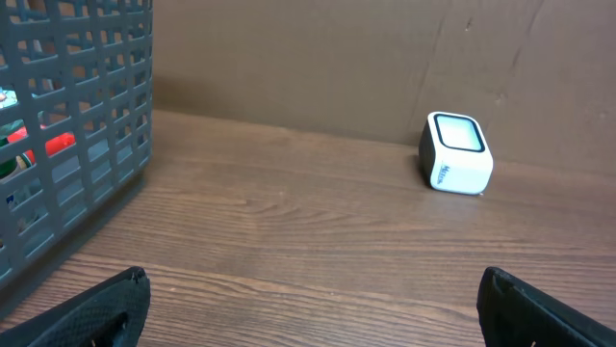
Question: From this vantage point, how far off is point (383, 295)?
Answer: 12.0 in.

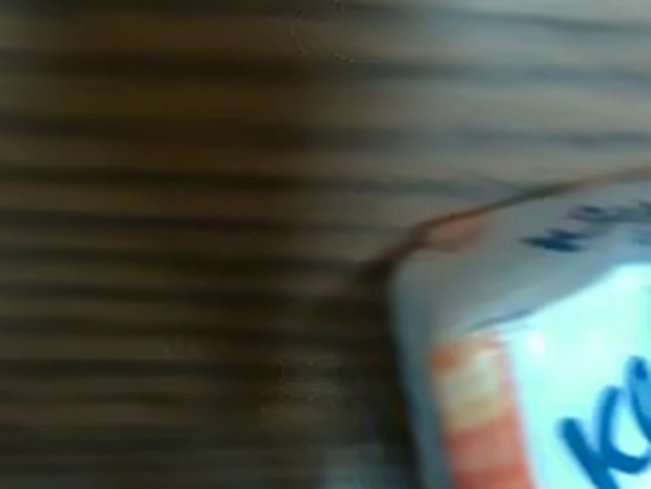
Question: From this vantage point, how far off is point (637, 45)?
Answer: 3.7 in.

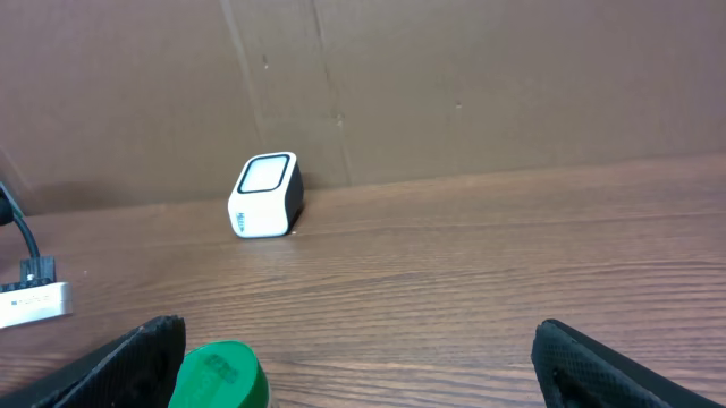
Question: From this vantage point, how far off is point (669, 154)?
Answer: 21.1 in.

